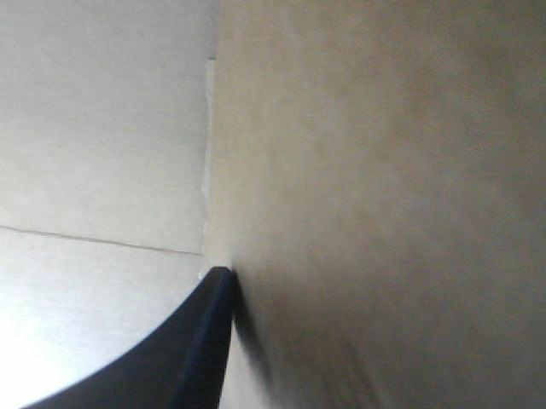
front-most of the surface at (321, 164), the surface at (172, 133): The surface at (321, 164).
lens-to-surface at (102, 361) distance: 21.0cm.
camera-to-surface at (145, 61) distance: 24.0cm.
the surface at (192, 388) camera distance: 6.6cm.
which farther the surface at (248, 315) or the surface at (186, 277): The surface at (186, 277).
